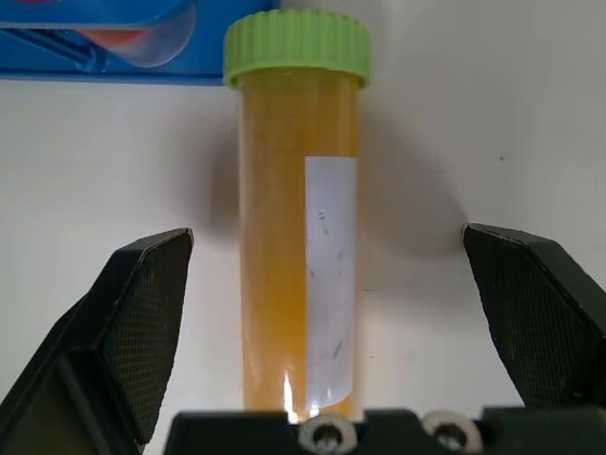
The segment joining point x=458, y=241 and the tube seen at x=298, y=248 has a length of 5 cm.
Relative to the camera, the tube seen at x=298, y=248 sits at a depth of 9 cm.
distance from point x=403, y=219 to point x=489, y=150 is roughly 3 cm
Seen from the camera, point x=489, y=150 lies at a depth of 11 cm.
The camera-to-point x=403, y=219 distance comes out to 11 cm.
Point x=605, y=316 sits 6 cm from the camera.
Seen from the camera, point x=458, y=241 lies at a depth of 11 cm.
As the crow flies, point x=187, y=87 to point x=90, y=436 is 9 cm.
